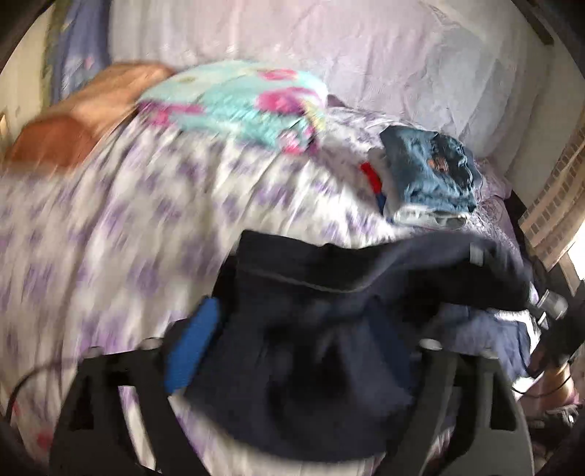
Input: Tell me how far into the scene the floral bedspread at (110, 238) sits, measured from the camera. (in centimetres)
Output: 21.2 cm
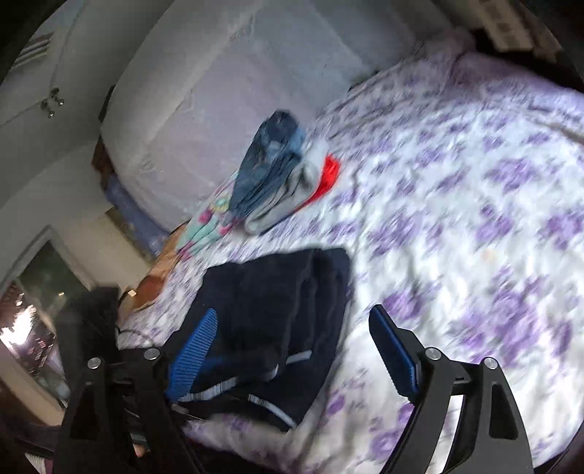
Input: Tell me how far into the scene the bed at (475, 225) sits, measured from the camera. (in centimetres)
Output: 14.5 cm
